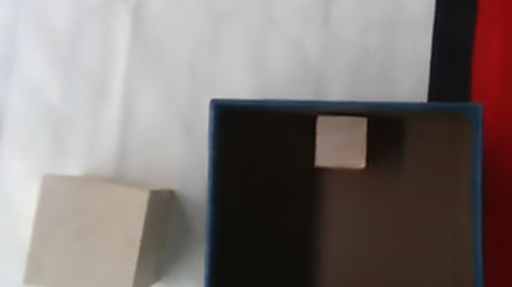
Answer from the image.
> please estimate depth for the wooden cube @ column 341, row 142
Estimated at 39.3 centimetres.
